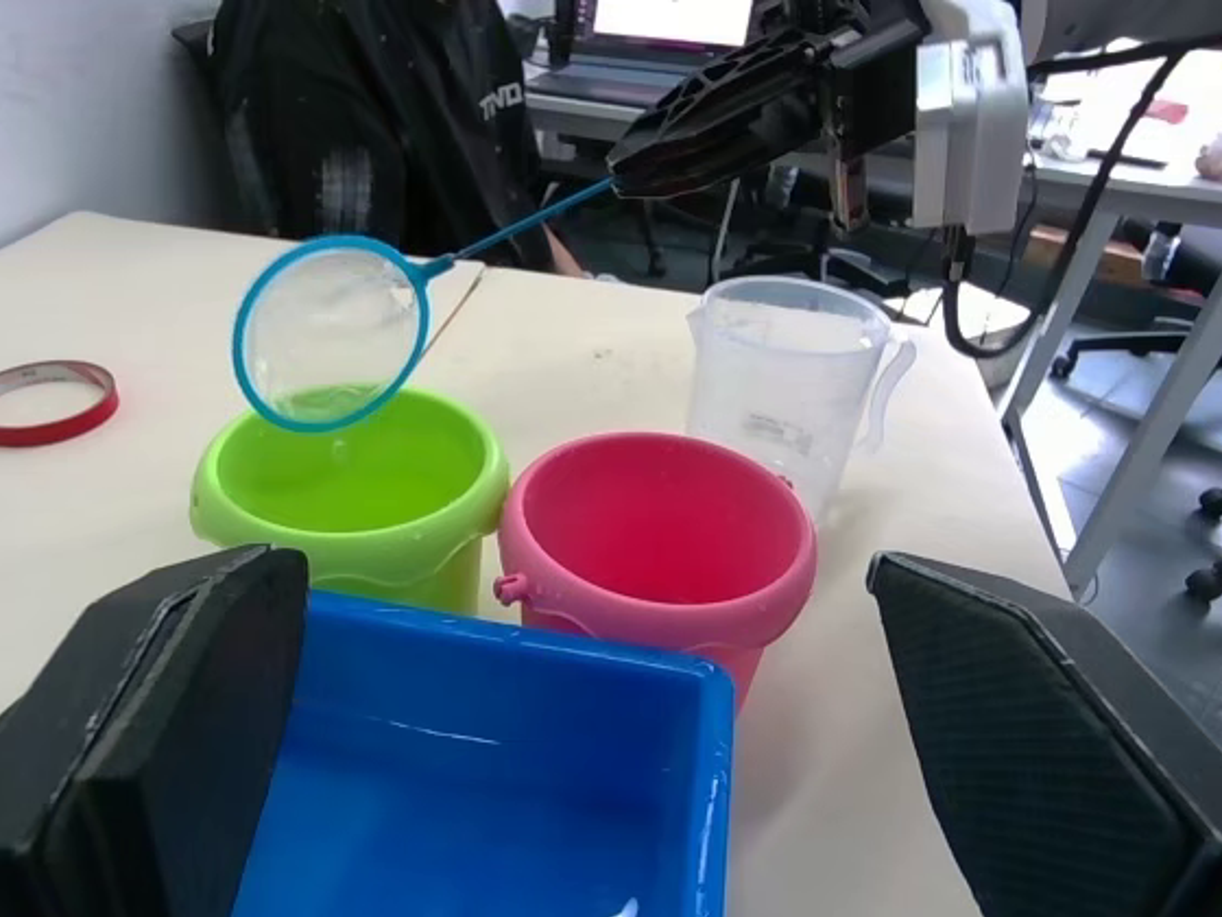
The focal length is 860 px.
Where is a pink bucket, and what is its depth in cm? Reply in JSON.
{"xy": [657, 540], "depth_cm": 36.1}
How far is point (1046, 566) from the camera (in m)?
0.449
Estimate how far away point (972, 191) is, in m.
0.256
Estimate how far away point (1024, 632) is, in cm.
7.2
